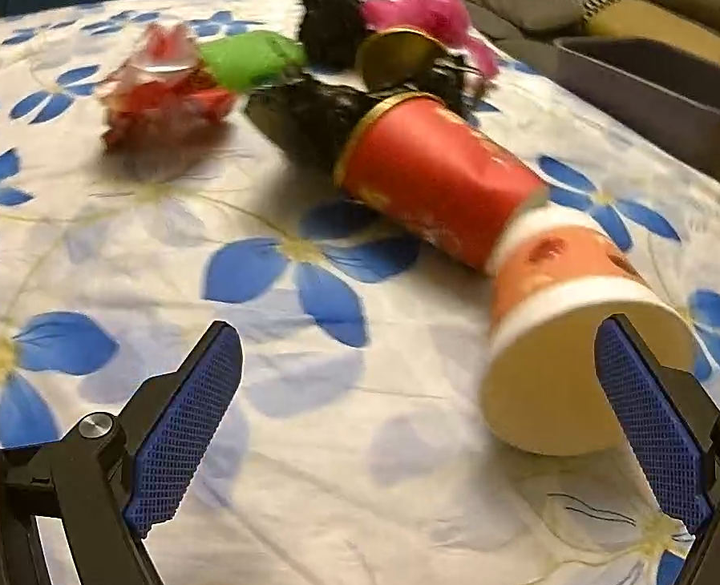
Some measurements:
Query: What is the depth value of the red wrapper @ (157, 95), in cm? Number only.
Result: 23.9
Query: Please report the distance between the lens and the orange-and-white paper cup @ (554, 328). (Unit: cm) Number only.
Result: 12.6
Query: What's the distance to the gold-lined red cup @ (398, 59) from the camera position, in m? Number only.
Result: 0.331
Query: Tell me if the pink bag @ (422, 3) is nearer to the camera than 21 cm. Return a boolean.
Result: False
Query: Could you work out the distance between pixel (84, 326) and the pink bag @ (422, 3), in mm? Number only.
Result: 368
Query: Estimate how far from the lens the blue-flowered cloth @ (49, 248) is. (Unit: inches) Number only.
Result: 8.2
